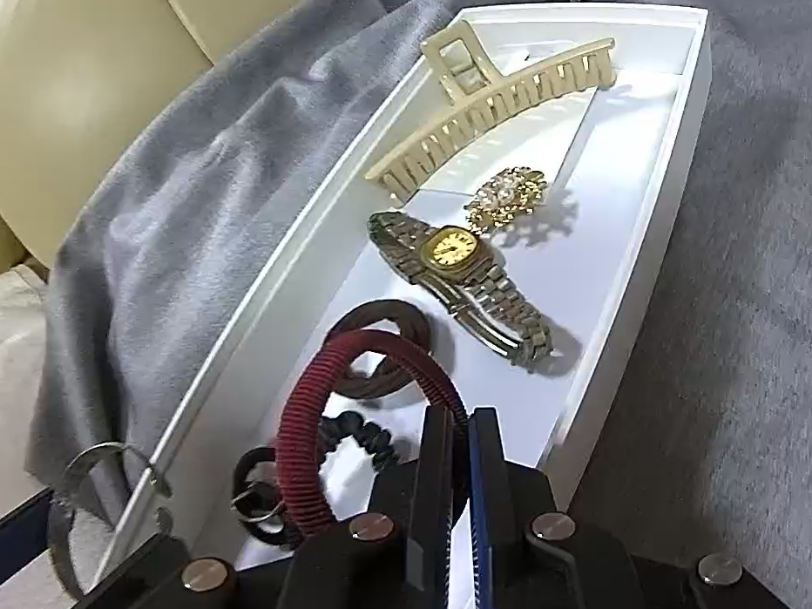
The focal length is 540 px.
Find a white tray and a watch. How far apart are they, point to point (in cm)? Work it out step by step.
White tray: at (591, 261), depth ~ 19.9 cm
Watch: at (450, 261), depth ~ 20.8 cm
Gap in the image plane ~ 5.3 cm
Depth gap = 20.8 - 19.9 = 0.9 cm
Straight-line distance = sqrt(gap in the image plane**2 + depth gap**2) = sqrt(5.3**2 + 0.9**2) = 5.4 cm
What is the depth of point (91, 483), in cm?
24.8
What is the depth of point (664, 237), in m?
0.184
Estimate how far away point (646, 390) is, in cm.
16.6
